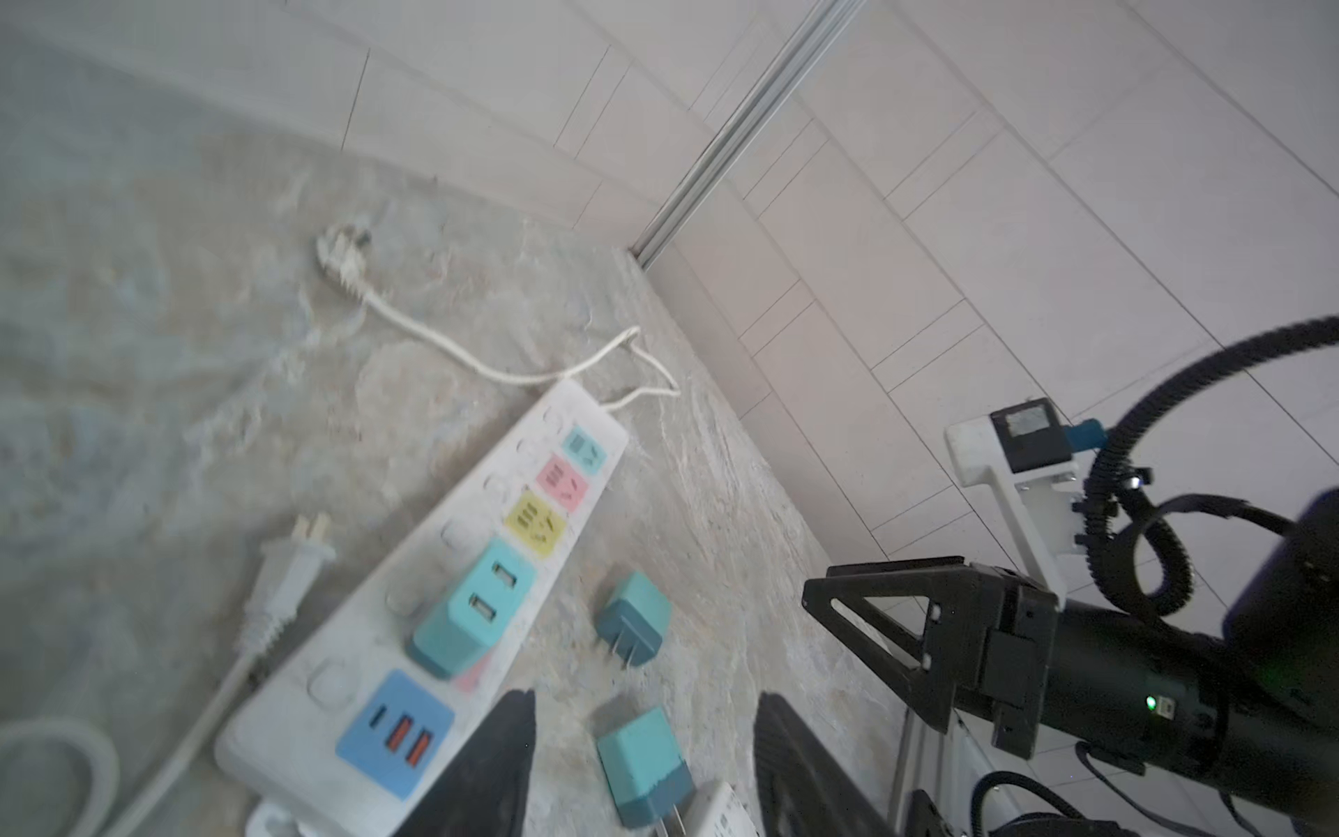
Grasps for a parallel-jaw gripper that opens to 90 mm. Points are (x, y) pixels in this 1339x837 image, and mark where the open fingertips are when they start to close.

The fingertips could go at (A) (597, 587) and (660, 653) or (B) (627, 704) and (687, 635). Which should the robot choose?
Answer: A

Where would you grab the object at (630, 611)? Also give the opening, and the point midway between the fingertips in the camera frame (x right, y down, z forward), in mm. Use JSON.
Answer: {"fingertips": [[593, 582], [664, 663]], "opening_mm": 72, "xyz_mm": [-16, 120, 324]}

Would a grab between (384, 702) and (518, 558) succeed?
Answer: Yes

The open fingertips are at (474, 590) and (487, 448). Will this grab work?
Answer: No

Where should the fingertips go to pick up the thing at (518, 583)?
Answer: [[417, 580], [502, 651]]

